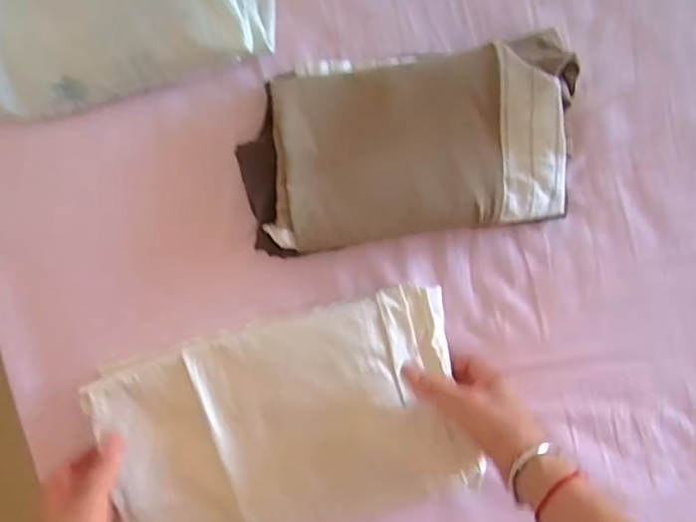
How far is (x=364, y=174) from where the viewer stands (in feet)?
1.516

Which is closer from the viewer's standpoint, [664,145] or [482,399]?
[482,399]

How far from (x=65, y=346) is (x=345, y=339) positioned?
0.254 m

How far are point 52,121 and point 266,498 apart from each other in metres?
0.371

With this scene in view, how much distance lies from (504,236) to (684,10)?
0.250 metres

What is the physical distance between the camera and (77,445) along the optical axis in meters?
0.520

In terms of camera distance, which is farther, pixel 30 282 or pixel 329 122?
pixel 30 282

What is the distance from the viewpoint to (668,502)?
522mm

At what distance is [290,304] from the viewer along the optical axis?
521mm

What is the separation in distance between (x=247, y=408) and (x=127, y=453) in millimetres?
115

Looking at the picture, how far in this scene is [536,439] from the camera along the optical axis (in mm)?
418

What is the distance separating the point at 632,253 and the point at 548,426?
0.566 feet

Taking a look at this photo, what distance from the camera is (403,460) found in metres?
0.503

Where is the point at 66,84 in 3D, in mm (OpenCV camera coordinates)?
(-234, -147, 483)

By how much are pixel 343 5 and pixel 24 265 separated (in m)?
0.361

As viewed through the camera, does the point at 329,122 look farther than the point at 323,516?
No

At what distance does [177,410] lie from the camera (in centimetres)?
49.5

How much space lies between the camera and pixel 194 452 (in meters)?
0.497

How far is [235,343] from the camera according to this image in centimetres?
49.4

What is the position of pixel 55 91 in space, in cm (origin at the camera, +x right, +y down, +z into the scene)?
(-24.4, -14.1, 48.4)

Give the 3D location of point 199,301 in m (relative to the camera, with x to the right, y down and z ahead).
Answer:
(-0.132, 0.036, 0.516)
